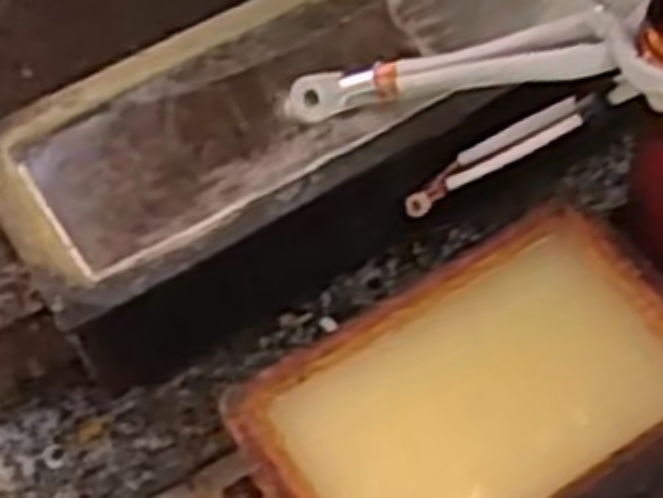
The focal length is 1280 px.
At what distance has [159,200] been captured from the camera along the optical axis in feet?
2.084

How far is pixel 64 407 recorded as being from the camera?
2.192 ft

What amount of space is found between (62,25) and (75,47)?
24 millimetres

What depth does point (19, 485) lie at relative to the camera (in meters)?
0.647

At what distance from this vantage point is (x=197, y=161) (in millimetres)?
648

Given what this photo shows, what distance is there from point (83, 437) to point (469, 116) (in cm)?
24.8

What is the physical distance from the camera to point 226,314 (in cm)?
66.8

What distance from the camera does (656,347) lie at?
0.579 meters

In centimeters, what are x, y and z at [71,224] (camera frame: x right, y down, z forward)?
(-12.3, -1.2, 63.4)

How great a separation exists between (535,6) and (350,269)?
0.177 m

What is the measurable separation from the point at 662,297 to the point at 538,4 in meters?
0.196

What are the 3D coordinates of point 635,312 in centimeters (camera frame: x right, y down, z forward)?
(14.2, 3.0, 59.0)

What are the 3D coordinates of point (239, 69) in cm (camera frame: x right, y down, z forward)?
(-4.8, -9.5, 68.5)

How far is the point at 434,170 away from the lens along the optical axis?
25.75 inches

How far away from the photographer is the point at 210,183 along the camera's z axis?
63.8cm

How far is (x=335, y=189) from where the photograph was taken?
0.627 m

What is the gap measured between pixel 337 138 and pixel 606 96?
0.453ft
